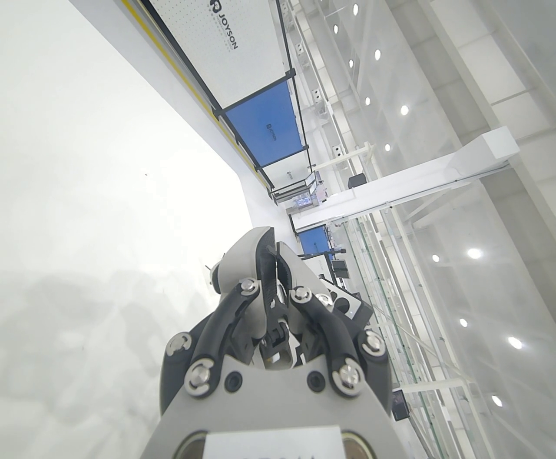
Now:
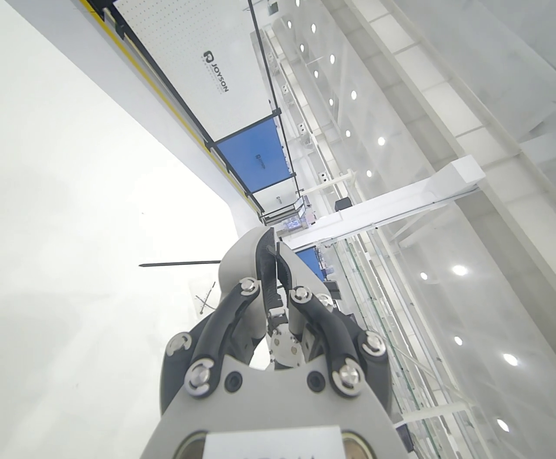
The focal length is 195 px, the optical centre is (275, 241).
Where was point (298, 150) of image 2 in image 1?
[311, 120]
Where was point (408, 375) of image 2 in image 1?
[409, 352]
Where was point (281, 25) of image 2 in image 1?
out of view
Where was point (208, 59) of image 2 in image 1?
[215, 8]
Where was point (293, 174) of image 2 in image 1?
[306, 147]
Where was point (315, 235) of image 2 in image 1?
[325, 213]
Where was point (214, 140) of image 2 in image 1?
[223, 107]
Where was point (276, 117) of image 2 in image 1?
[289, 80]
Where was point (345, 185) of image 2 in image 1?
[361, 160]
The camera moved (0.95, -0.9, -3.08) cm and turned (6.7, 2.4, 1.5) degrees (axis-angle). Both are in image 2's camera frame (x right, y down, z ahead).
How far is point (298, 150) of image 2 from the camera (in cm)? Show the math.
Match in image 1: (311, 120)
Lens distortion: small
Without the rotation = (311, 120) rotated by (-6.7, -2.4, -1.5) degrees = (298, 149)
Shift in y = 149 - 150 = -1 px, too small to triangulate
Depth by eye: about 504.0 cm
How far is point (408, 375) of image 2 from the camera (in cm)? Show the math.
Match in image 1: (409, 352)
Lens distortion: small
Without the rotation = (409, 352) rotated by (-6.7, -2.4, -1.5) degrees = (410, 377)
Shift in x = 410 - 408 = 2 px, too small to triangulate
Depth by eye: about 444.8 cm
